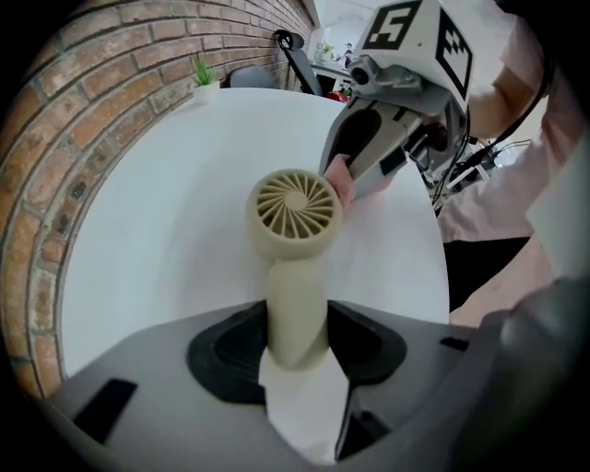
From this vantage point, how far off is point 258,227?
8.9 centimetres.
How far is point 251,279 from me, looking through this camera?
11.2 centimetres.
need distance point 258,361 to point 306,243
8.7 centimetres.
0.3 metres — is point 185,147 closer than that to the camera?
Yes.
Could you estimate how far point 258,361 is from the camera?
7.2 centimetres.
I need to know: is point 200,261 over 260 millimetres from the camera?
No.
